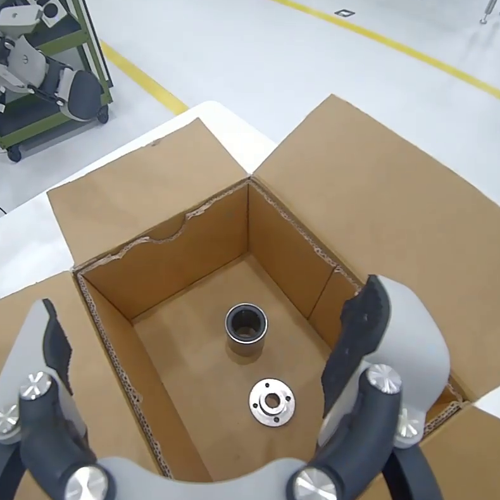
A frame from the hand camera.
Question: open gripper how much for the silver flange at pixel (272, 402)? I need it in centimetres.
Answer: 5.7cm

Question: Any idea how far the silver flange at pixel (272, 402) is from the cardboard box at pixel (171, 235)? I need it in centimetres.
Answer: 24.3cm

